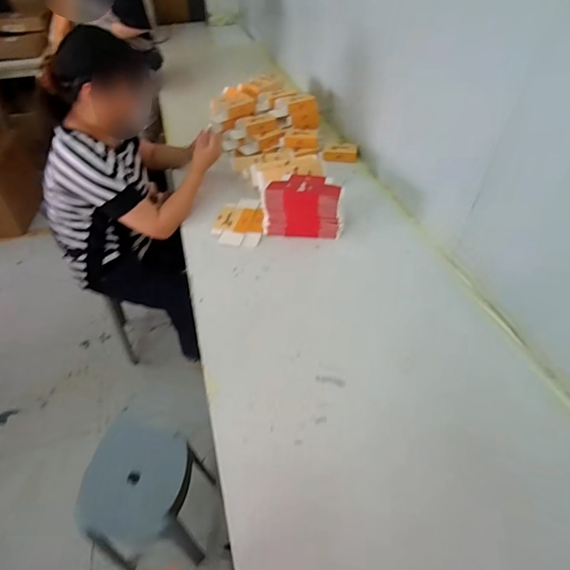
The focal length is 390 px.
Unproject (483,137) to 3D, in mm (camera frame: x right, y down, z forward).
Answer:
(459, -343, 907)

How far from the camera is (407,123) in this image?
3.950ft

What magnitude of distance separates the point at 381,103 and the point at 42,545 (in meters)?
1.908

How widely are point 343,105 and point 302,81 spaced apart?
1.299 feet

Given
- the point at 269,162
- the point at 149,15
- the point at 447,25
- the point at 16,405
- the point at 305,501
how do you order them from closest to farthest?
the point at 305,501
the point at 447,25
the point at 269,162
the point at 16,405
the point at 149,15

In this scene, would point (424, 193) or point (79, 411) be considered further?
point (79, 411)

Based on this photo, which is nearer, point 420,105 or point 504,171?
point 504,171

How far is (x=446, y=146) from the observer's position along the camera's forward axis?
104.5cm

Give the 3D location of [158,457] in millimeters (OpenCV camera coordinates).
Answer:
(-327, 442, 1002)

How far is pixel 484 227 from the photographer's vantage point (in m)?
0.942

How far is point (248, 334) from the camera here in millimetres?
920

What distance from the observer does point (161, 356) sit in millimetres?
1716

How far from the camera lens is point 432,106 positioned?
1.096m

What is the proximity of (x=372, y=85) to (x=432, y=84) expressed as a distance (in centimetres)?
30.8

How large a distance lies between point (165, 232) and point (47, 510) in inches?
43.19

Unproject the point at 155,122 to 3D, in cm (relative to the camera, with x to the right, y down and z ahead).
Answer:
(-70.1, -87.7, 202.5)

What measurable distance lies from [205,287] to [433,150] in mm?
739

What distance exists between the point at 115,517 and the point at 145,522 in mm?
76

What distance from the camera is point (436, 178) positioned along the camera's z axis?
3.546 feet

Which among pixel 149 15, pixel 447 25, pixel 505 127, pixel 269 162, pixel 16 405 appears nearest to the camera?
pixel 505 127

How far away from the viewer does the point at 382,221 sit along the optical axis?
3.961ft

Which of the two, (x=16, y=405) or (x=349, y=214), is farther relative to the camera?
(x=16, y=405)

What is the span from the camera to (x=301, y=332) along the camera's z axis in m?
0.914
